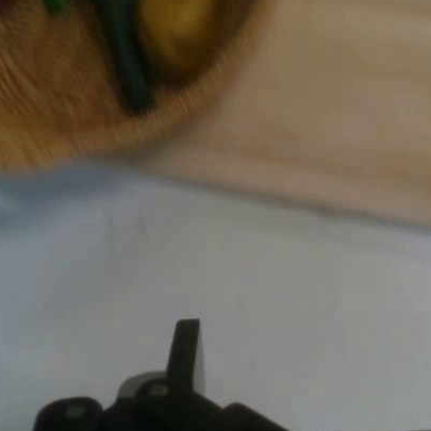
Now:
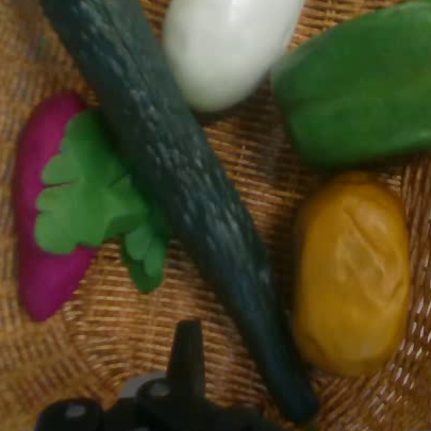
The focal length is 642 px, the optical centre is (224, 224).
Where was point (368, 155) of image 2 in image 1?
out of view
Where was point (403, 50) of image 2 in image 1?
out of view
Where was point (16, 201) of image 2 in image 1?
out of view
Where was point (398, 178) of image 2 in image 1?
out of view
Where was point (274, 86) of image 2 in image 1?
out of view
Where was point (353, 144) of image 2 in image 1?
out of view
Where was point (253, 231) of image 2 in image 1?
out of view
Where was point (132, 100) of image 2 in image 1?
out of view
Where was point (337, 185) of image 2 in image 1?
out of view
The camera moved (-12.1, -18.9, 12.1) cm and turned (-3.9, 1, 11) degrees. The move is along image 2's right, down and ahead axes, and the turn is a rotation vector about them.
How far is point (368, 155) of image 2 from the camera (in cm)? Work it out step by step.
Same point in image 1: out of view, so can't triangulate
Depth ≈ 28.2 cm
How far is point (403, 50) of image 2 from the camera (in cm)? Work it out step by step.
Same point in image 1: out of view, so can't triangulate
Depth ≈ 26.6 cm
